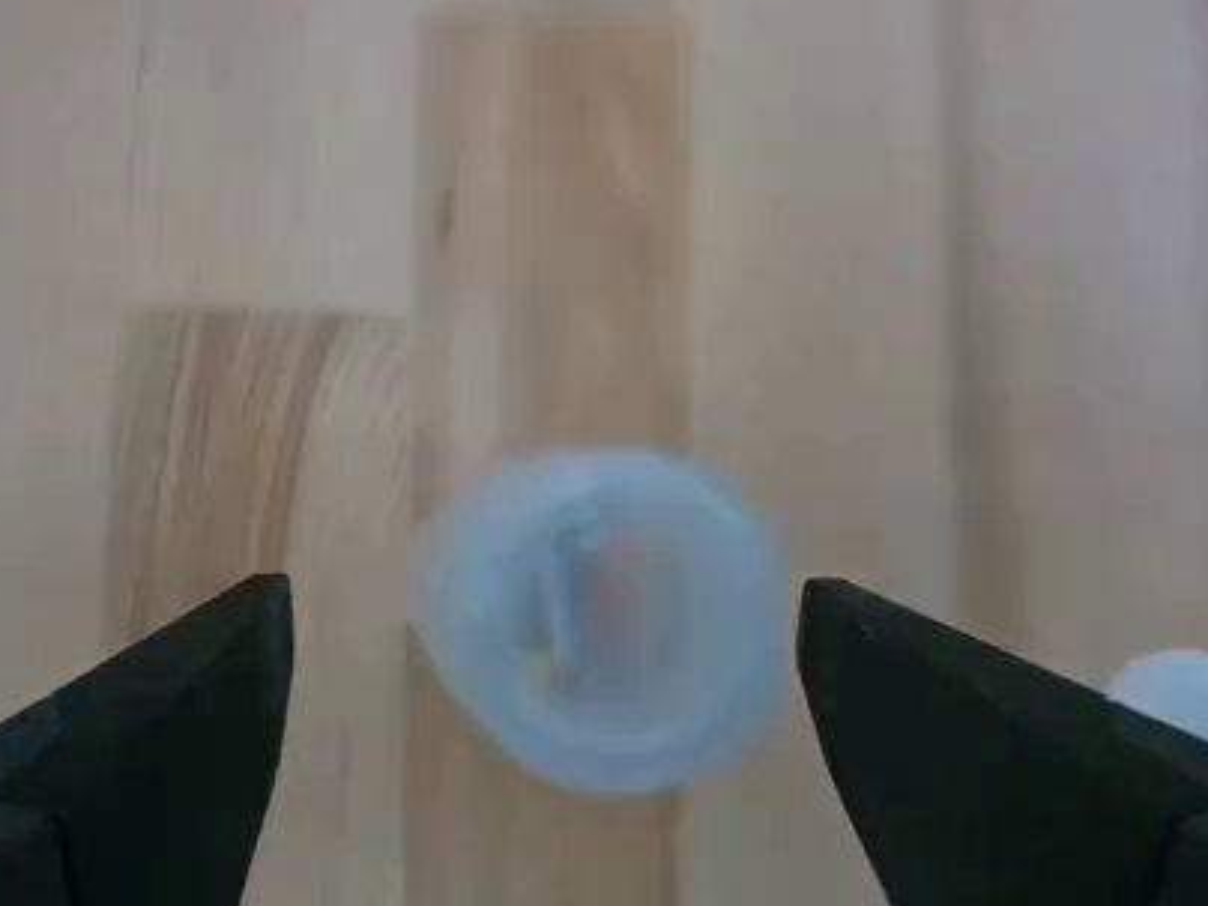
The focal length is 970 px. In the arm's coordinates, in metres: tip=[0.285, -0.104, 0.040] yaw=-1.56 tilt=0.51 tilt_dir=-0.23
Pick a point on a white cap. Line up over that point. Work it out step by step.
White cap: at (1188, 689)
Where the gripper would land: (501, 611)
Error right in the picture: about 0.103 m
Error up in the picture: about -0.012 m
Picture right, in the arm's axes = (cos(yaw), sin(yaw)) = (cos(-1.56), sin(-1.56)) = (0.011, -1.000)
Picture up, in the arm's axes = (-sin(yaw), cos(yaw)) = (1.000, 0.011)
Move = error right * picture right + error up * picture up = 0.103 * (0.011, -1.000) + (-0.012) * (1.000, 0.011) = (-0.011, -0.103) m
New position = tip + move = (0.285, -0.104) + (-0.011, -0.103) = (0.274, -0.207) m
Length of the move = sqrt((-0.011)^2 + (-0.103)^2) = 0.104 m
Lined up before moving (within 0.02 m)? 0.104 >= 0.02, so no
